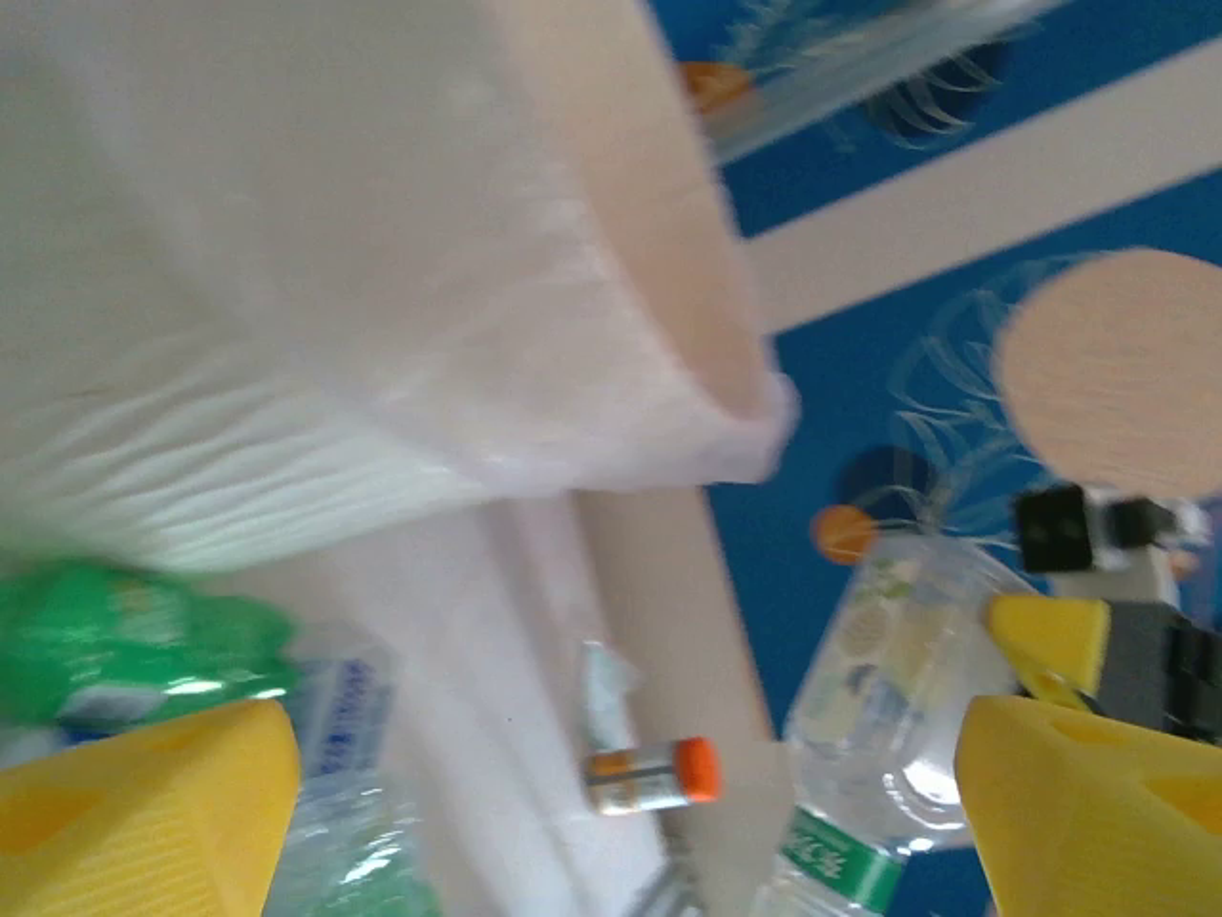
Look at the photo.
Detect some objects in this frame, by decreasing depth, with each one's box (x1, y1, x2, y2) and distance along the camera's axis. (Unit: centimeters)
1. orange-capped small bottle: [584, 737, 722, 816]; 62.9 cm
2. green plastic bottle: [0, 562, 296, 732]; 27.5 cm
3. white plastic bag: [0, 0, 790, 569]; 18.8 cm

